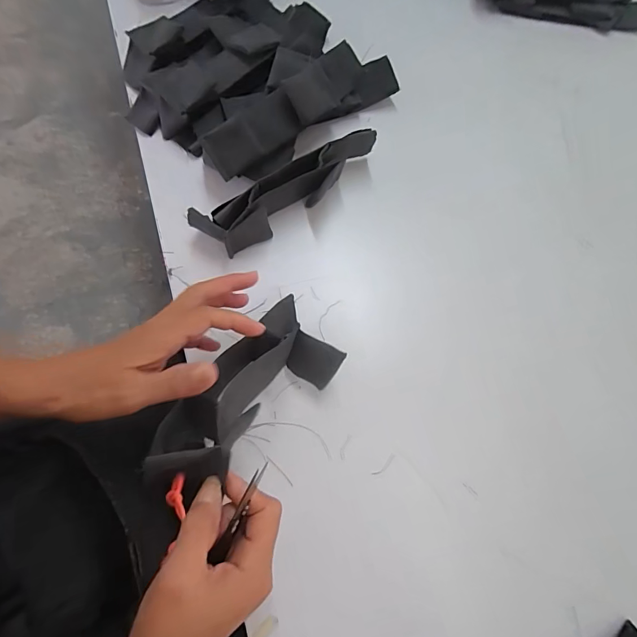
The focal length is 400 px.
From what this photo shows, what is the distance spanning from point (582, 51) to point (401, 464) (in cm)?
55.7

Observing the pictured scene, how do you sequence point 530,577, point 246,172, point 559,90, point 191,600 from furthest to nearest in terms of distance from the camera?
point 559,90
point 246,172
point 530,577
point 191,600

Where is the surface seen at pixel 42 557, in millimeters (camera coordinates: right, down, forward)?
(-191, 165, 274)

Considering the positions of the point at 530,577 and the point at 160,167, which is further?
the point at 160,167

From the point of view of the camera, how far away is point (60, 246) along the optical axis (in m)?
1.289

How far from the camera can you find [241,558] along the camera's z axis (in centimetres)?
21.8

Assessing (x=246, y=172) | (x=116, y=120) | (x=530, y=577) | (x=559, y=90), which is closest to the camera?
(x=530, y=577)

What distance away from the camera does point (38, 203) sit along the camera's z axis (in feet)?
4.416

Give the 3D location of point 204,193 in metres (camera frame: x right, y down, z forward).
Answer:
(-0.124, -0.135, 0.428)

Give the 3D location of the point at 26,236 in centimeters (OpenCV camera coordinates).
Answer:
(-97.7, -27.3, 132.4)

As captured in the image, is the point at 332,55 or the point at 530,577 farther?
the point at 332,55

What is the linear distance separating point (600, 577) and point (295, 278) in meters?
0.367

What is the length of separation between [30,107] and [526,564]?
2032mm

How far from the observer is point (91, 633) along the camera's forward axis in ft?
0.907

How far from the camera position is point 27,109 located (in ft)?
5.074

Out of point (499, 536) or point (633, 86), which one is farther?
point (633, 86)

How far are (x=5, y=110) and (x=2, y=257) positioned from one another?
2.168 feet

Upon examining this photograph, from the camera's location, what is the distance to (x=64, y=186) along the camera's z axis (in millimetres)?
1377

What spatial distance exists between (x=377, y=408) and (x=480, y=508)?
0.118 metres

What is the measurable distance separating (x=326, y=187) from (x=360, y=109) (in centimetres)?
12.6

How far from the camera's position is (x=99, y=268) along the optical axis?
1301mm

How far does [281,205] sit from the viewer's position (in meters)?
0.407

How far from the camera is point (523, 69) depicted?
0.479 meters
